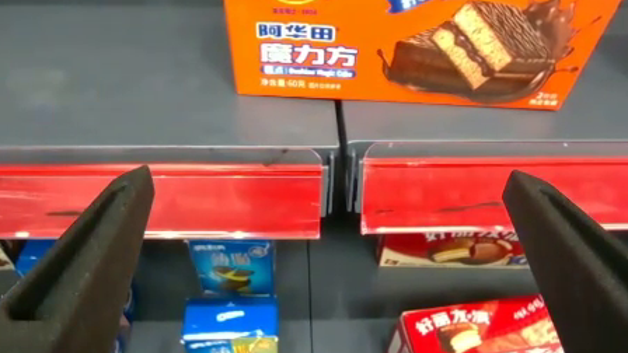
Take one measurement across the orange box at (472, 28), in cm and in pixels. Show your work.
True size ≈ 17.1 cm
Edge pixels: (227, 28), (606, 28)
Size in pixels = 606 - 227 = 379 px
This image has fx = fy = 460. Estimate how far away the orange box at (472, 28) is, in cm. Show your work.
Distance from the camera = focal length × true size / size in pixels = 460 × 17.1 / 379 = 20.8 cm
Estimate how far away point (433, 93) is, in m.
0.237
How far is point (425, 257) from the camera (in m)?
0.594
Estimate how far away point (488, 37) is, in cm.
21.1
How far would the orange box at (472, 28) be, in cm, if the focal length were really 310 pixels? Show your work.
Distance from the camera = focal length × true size / size in pixels = 310 × 17.1 / 379 = 14.0 cm
